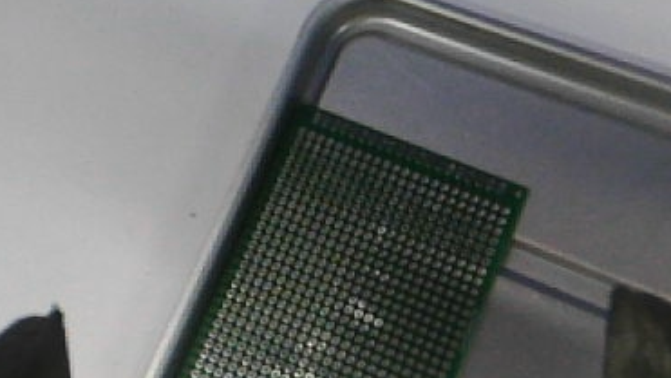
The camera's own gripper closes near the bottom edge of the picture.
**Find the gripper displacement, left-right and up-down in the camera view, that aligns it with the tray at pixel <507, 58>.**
right 0.042m and up 0.013m

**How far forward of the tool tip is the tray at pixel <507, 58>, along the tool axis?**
0.102m

